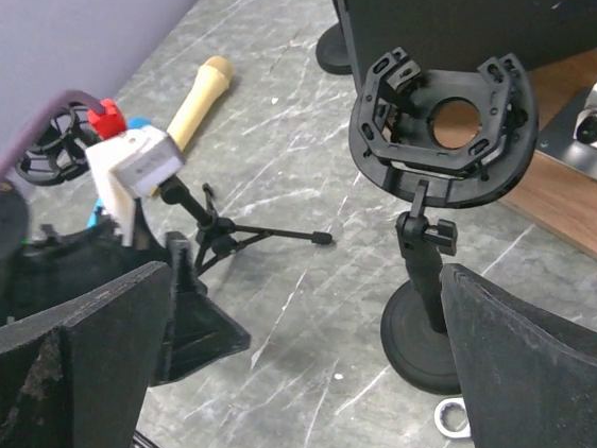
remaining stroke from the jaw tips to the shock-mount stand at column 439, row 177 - 4 inches
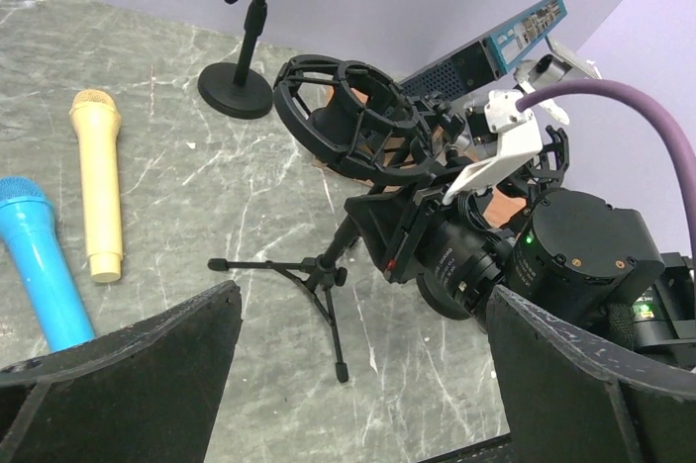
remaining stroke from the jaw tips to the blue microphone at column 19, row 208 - 7 inches
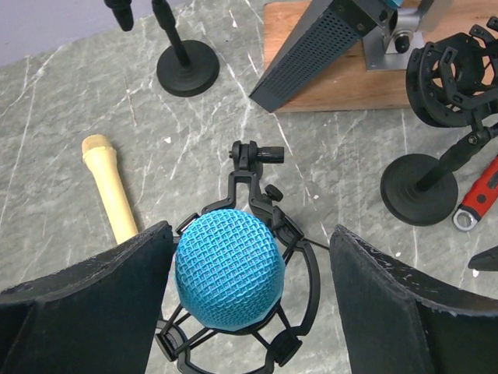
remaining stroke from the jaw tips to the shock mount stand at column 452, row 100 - 7 inches
